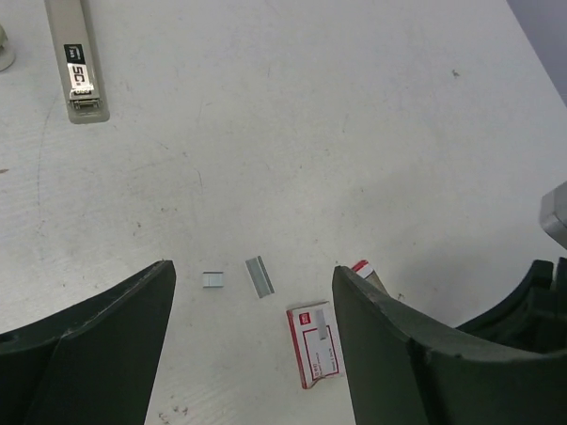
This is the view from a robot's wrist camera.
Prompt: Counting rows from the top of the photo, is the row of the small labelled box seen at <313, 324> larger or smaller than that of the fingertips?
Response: larger

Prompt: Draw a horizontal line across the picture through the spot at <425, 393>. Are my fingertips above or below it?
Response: above

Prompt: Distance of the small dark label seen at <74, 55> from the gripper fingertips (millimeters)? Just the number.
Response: 251

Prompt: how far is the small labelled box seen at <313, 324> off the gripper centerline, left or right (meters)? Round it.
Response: 0.05 to the right

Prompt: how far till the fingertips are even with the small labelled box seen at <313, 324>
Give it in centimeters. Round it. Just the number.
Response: 6

